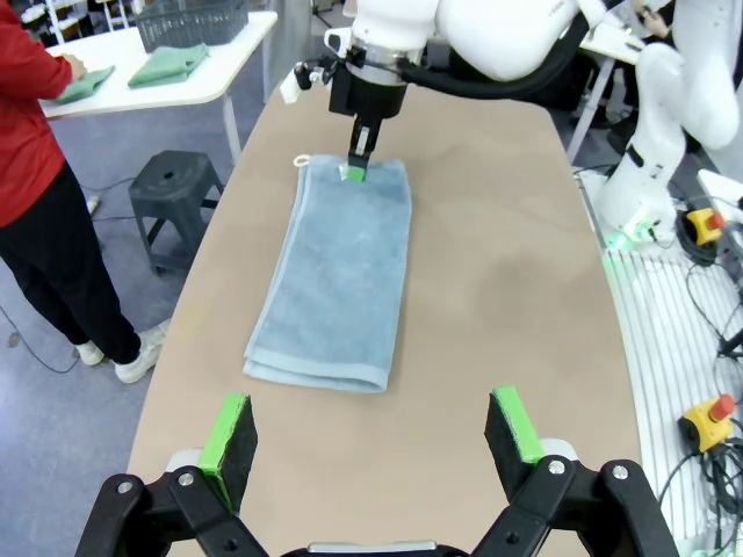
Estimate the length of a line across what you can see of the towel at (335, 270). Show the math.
True span ≈ 16.7 cm
Edges: (278, 262), (403, 281)
Apparent span = sqrt((403 - 278)^2 + (281 - 262)^2) = 126 px
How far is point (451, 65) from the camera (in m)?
2.43
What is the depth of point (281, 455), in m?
0.41
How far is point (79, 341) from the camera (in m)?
1.26
